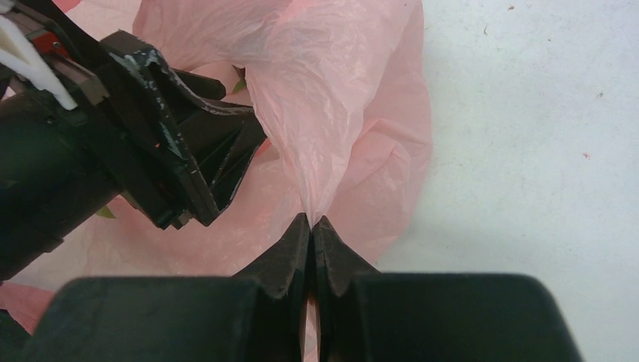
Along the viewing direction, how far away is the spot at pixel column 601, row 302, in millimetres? 278 mm
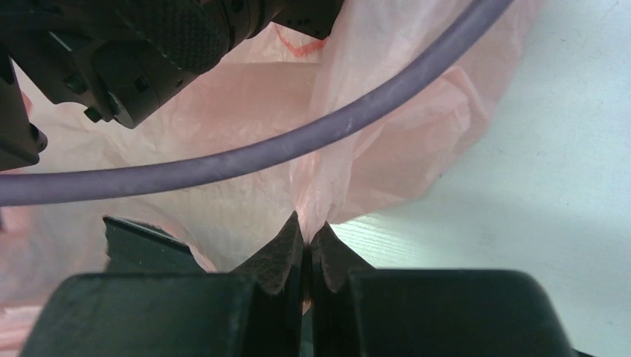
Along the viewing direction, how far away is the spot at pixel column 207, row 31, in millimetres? 101 mm
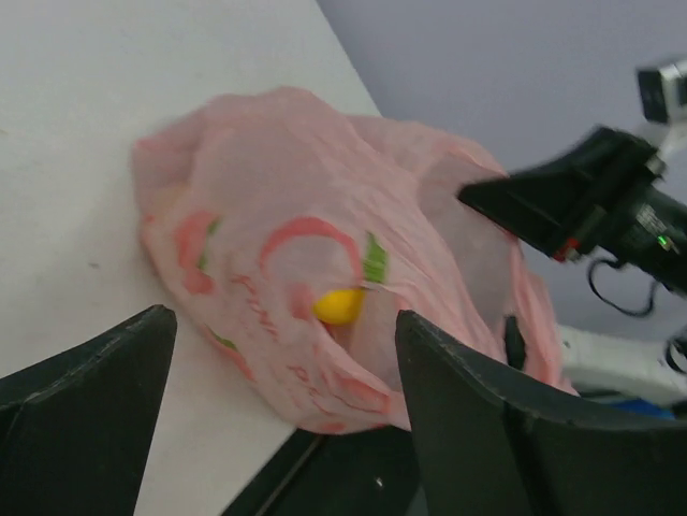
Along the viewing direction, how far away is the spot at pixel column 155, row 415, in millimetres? 130 mm
